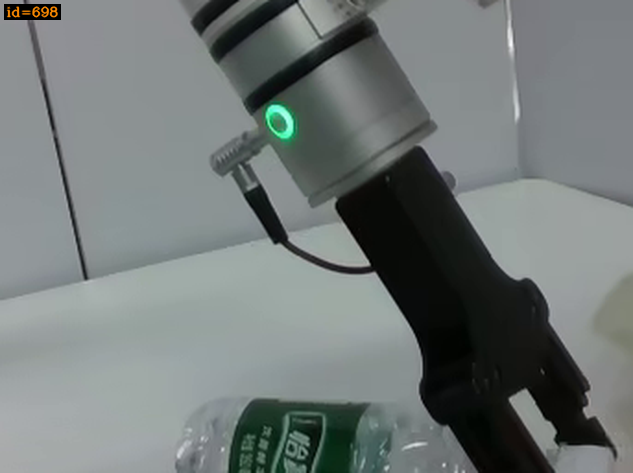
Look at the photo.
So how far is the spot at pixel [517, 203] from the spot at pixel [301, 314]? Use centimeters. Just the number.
27.2
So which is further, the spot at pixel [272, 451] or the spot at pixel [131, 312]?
spot at pixel [131, 312]
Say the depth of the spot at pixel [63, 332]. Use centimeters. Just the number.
79.3
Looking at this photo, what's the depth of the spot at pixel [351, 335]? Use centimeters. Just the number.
71.3
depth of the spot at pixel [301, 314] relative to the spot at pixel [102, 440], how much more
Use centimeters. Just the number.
14.8
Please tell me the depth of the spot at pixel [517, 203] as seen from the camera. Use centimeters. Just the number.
94.9
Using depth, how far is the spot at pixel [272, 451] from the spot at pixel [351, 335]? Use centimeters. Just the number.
26.8
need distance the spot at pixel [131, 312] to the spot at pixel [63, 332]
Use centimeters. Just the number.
5.1
